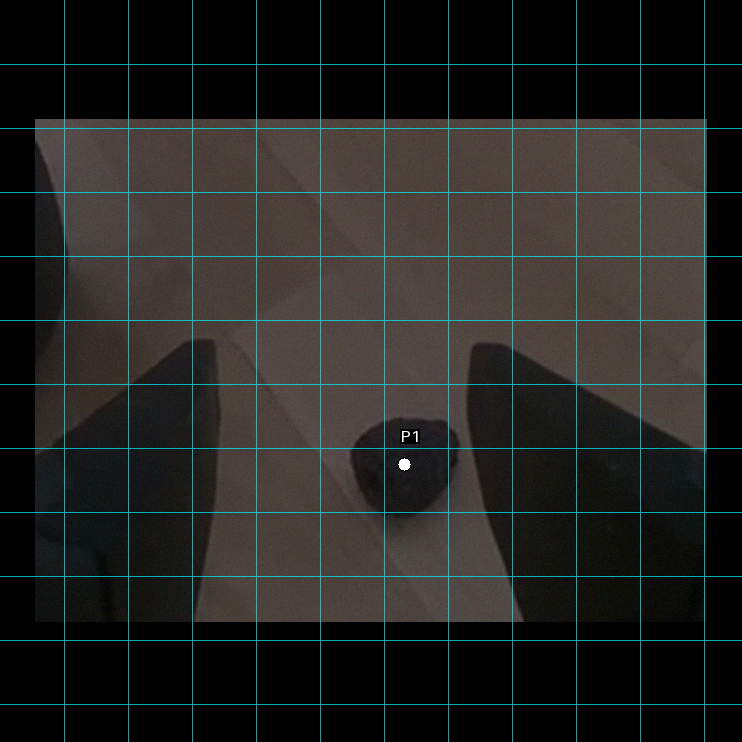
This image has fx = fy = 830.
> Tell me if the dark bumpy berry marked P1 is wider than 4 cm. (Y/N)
N.
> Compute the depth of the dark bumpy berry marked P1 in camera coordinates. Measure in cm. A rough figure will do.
20
